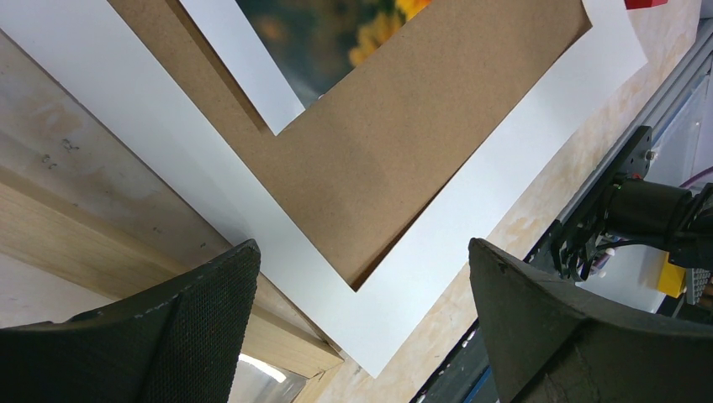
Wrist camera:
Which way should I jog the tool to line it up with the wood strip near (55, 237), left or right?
left
